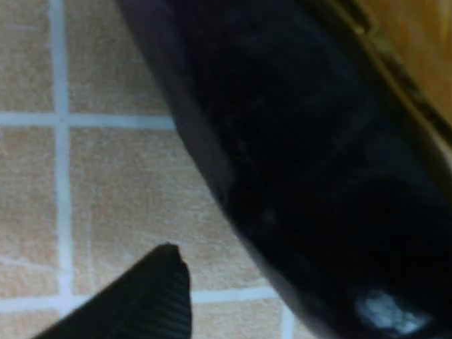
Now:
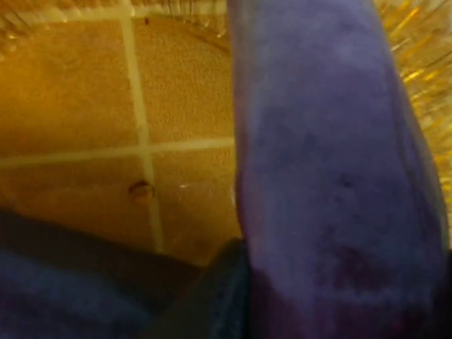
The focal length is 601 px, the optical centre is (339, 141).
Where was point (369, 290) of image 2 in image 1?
moved
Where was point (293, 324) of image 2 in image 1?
moved
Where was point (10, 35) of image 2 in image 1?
out of view
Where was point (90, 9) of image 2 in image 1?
out of view
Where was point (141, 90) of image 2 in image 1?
out of view
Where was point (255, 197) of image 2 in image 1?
moved
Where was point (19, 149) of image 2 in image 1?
out of view
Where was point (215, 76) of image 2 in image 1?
out of view
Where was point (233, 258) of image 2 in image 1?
on the gripper
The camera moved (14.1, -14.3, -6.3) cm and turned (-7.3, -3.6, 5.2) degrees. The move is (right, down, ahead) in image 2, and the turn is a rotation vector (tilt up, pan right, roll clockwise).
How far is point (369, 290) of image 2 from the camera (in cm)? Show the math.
Same point in image 1: it moved, so can't triangulate
Depth by eye ≈ 9.9 cm
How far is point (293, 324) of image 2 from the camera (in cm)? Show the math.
Same point in image 1: it moved, so can't triangulate
Depth by eye ≈ 9.9 cm
